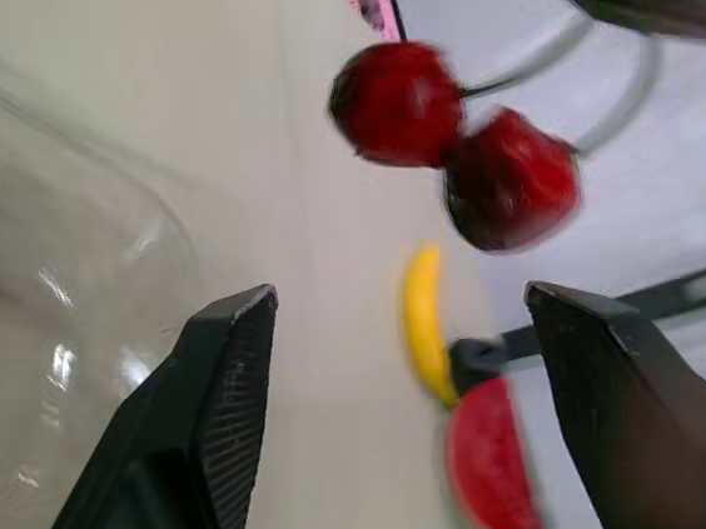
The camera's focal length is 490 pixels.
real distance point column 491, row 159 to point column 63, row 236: 207 millimetres
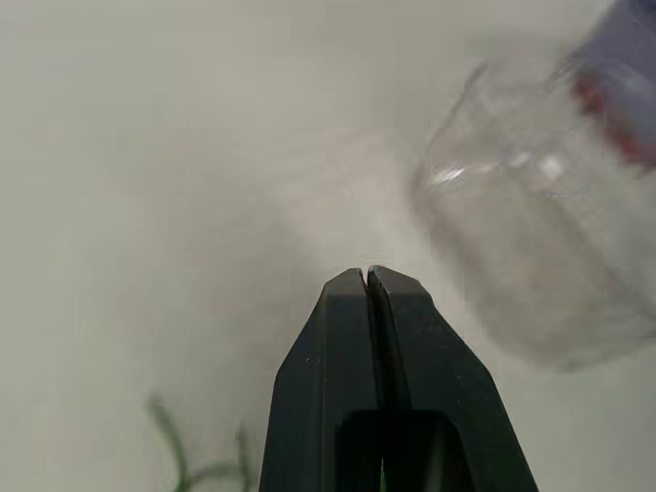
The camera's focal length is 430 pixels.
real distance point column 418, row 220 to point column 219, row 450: 156 millimetres
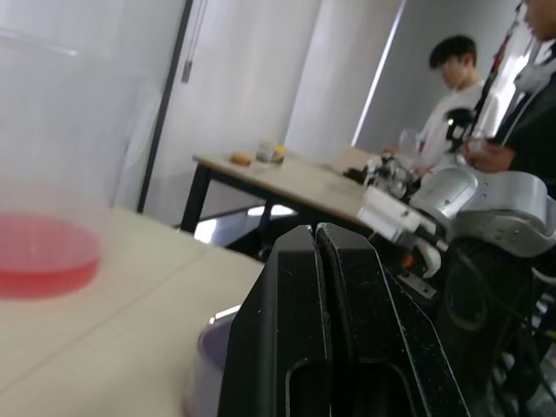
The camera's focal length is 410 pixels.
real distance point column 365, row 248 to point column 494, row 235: 336 millimetres
